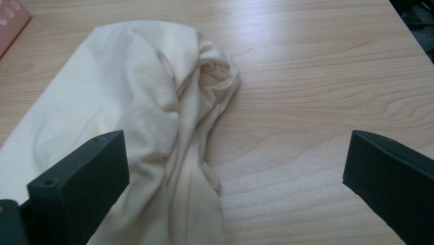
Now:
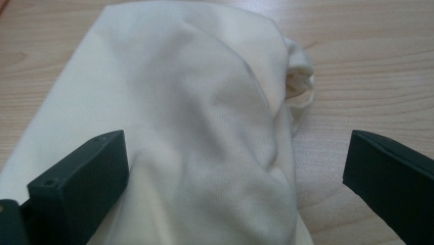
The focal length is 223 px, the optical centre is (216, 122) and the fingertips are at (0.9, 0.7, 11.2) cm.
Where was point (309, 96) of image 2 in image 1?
[229, 82]
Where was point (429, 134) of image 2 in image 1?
[324, 110]
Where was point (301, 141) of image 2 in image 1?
[228, 117]
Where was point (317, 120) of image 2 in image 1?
[243, 103]
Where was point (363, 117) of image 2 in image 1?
[278, 100]
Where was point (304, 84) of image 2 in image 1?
[223, 73]
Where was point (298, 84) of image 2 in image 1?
[217, 73]
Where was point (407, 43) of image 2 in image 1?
[319, 47]
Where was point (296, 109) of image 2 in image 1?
[217, 91]
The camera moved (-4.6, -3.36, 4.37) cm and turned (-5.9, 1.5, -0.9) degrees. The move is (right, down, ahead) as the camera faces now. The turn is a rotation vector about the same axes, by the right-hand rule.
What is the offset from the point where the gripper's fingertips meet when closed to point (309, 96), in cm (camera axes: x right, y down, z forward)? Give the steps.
Match in image 1: (229, 82)
Lens distortion: small
Corrected for the turn = (229, 82) rotated by (5.9, -1.5, 0.9) degrees = (224, 58)
Disparity in x = 224 - 309 = -85 px
Pixels from centre = 224 - 216 = 8 px
Depth = (focal length * move right - pixels from centre * move ahead) / disparity = (223 * (-4.6) - 8 * 4.37) / (-85) = (-1025.8 - 34.96) / (-85) = -1060.76 / (-85) = 12.5 cm
Right of the camera = (x - centre x) * depth / focal length = (309 - 216) * 12.5 / 223 = 5.2 cm
Down from the camera = (y - centre y) * depth / focal length = (96 - 122) * 12.5 / 223 = -1.5 cm
Offset = (right, down, depth) - fingertips = (5.2, -1.5, 12.5) - (0.9, 0.7, 11.2) = (4.3, -2.2, 1.3) cm
Between the fingers? no
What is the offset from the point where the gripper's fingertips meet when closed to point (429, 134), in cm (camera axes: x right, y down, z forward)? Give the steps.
Match in image 1: (324, 110)
Lens distortion: small
Corrected for the turn = (324, 110) rotated by (5.9, -1.5, 0.9) degrees = (318, 89)
Disparity in x = 318 - 429 = -111 px
Pixels from centre = 318 - 216 = 102 px
Depth = (focal length * move right - pixels from centre * move ahead) / disparity = (223 * (-4.6) - 102 * 4.37) / (-111) = (-1025.8 - 445.74) / (-111) = -1471.54 / (-111) = 13.3 cm
Right of the camera = (x - centre x) * depth / focal length = (429 - 216) * 13.3 / 223 = 12.7 cm
Down from the camera = (y - centre y) * depth / focal length = (134 - 122) * 13.3 / 223 = 0.7 cm
Offset = (right, down, depth) - fingertips = (12.7, 0.7, 13.3) - (0.9, 0.7, 11.2) = (11.8, 0.0, 2.1) cm
Between the fingers? no
